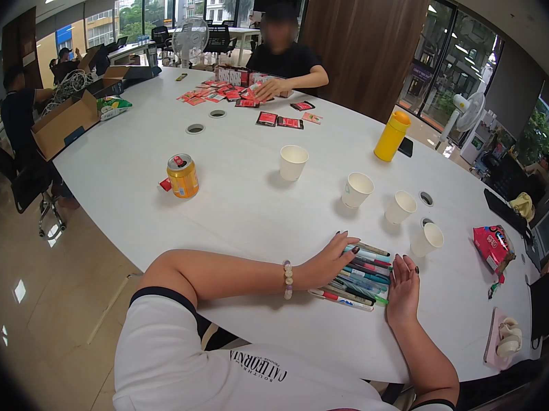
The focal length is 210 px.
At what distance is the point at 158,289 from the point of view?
22.5cm

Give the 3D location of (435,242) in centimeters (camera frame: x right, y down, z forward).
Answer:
(37.2, 9.4, 38.2)

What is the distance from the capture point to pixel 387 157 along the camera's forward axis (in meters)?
0.642

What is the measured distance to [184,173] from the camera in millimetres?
402

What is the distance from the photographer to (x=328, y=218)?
0.481 meters

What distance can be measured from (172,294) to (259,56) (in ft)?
4.010

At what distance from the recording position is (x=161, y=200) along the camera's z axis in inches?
17.24

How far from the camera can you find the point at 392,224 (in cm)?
48.5

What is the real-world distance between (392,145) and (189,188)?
0.625 metres

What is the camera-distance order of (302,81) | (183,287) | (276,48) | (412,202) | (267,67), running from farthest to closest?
1. (267,67)
2. (276,48)
3. (302,81)
4. (412,202)
5. (183,287)

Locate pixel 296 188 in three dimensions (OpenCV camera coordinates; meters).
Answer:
(0.055, -0.041, 0.525)

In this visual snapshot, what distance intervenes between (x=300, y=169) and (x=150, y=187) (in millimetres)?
377

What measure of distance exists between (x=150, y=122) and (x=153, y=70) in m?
0.606

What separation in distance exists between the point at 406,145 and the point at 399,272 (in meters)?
0.619

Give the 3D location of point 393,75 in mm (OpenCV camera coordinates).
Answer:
(859, -919, 1122)

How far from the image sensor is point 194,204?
0.451 meters

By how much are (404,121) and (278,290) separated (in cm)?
61.1

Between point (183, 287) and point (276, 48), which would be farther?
point (276, 48)

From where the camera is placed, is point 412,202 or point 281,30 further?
point 281,30

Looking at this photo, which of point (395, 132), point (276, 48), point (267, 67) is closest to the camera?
point (395, 132)

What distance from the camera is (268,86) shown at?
2.267ft

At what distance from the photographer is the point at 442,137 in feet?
4.069

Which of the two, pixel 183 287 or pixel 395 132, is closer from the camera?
pixel 183 287
